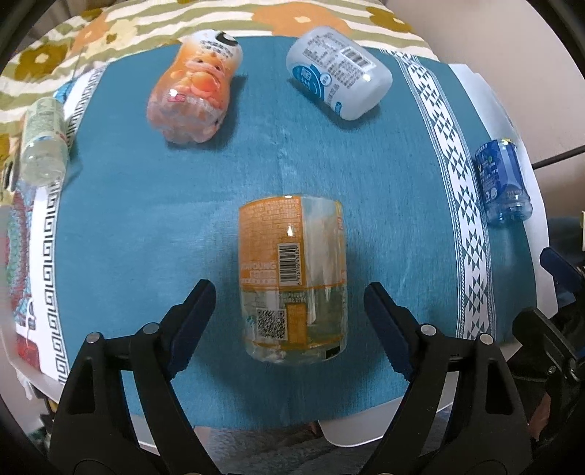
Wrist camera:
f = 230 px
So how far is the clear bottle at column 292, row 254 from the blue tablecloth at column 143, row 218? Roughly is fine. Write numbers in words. Thirteen centimetres
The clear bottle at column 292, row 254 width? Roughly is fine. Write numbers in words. Five centimetres
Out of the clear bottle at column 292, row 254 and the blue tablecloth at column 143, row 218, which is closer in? The clear bottle
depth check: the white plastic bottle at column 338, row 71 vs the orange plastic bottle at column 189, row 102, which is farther The white plastic bottle
